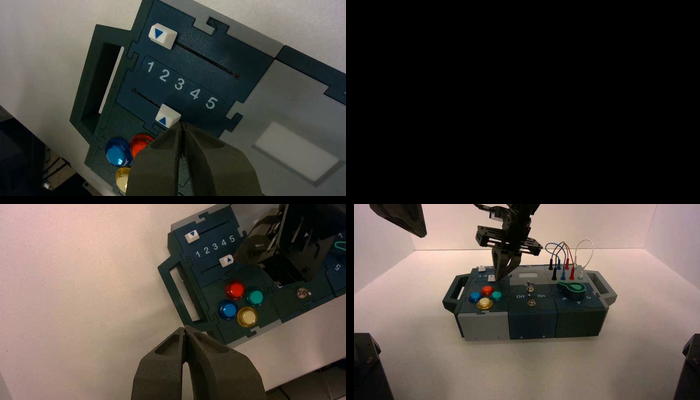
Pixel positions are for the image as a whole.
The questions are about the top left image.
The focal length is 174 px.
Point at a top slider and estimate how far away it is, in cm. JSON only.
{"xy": [162, 36], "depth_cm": 12.4}
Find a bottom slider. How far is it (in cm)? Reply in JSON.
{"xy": [167, 115], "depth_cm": 14.6}
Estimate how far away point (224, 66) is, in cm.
12.9
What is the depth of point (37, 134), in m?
0.378
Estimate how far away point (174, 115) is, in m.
0.146
